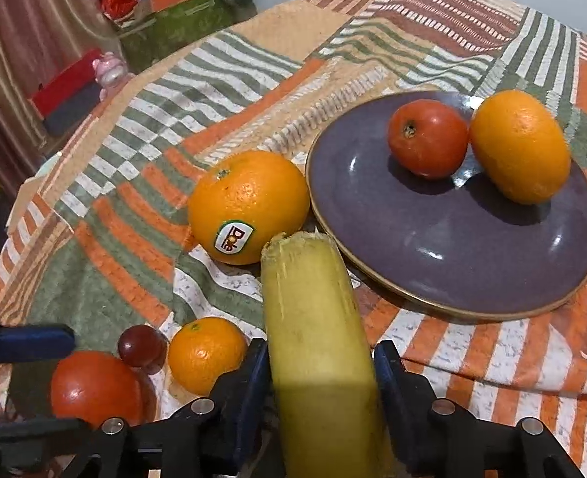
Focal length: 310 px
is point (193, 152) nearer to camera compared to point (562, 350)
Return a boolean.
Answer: False
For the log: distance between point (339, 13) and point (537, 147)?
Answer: roughly 35.7 centimetres
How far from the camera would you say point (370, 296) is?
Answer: The camera is 13.7 centimetres from point (370, 296).
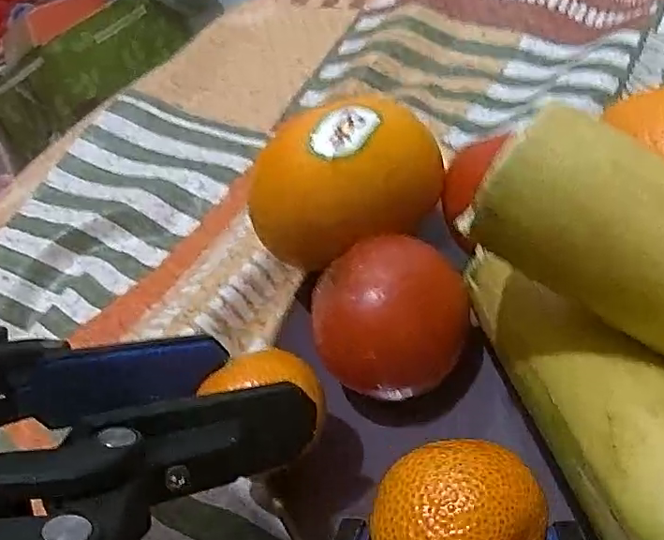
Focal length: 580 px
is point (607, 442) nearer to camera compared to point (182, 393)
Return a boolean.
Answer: True
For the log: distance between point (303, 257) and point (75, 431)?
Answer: roughly 9.7 centimetres
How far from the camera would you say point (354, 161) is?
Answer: The camera is 16.1 centimetres from point (354, 161).
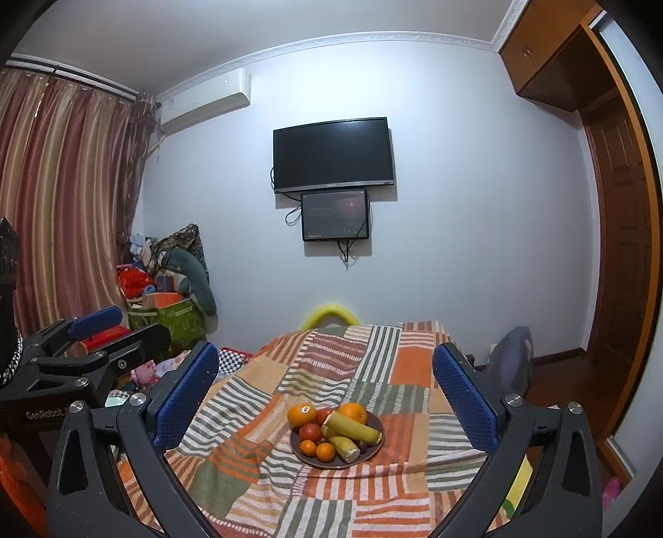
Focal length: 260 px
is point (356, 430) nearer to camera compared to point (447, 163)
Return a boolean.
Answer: True
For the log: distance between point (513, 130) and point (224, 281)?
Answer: roughly 236.7 centimetres
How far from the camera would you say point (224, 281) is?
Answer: The camera is 176.9 centimetres from point (224, 281).
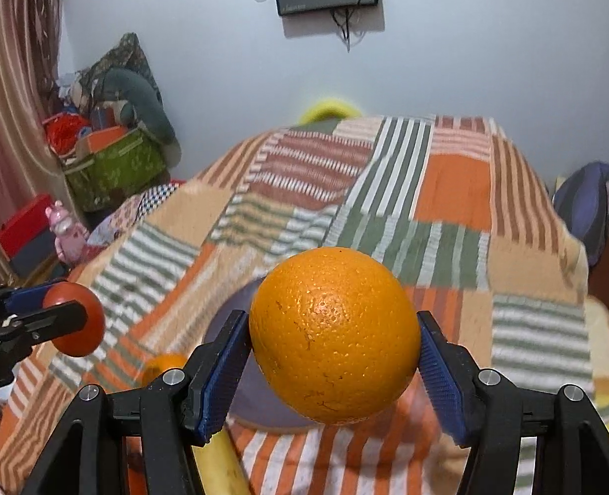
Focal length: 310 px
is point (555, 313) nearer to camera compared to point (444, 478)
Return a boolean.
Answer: False
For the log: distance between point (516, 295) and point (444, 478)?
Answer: roughly 21.2 centimetres
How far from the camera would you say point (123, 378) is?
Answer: The camera is 29.0 centimetres from point (123, 378).
